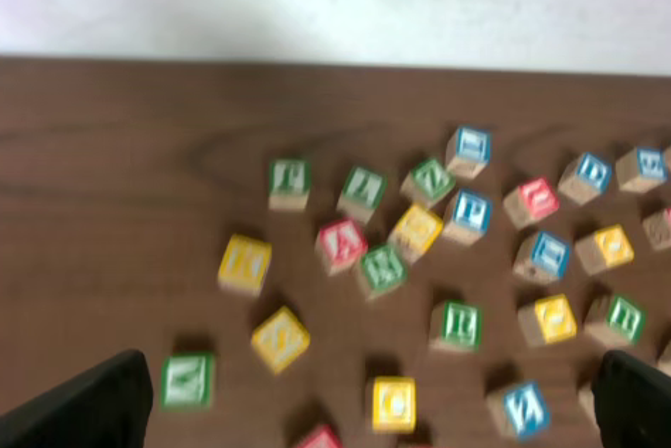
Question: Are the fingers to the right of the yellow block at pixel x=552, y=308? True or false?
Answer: False

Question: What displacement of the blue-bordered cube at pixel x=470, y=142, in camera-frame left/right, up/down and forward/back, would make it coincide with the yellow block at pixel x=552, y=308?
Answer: Right by 2.2 inches, down by 5.4 inches, back by 1.6 inches

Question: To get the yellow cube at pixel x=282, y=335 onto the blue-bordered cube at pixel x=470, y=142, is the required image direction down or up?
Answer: Up

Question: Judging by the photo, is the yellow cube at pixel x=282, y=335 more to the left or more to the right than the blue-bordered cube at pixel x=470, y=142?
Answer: Left

